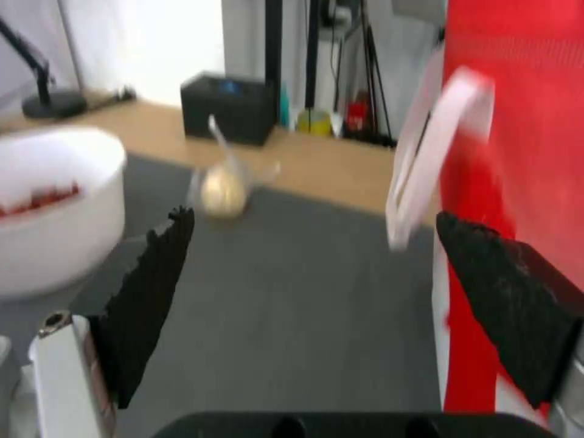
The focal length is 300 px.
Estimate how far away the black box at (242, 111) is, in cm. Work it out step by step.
True size ≈ 22.9 cm
Edge pixels: (182, 102), (275, 116)
Size in pixels = √((275 - 182)² + (116 - 102)²) = 94 px
Distance from the camera = focal length × true size / size in pixels = 300 × 22.9 / 94 = 73.1 cm
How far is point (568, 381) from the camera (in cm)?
7.1
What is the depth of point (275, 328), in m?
0.364
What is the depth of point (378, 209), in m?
0.571
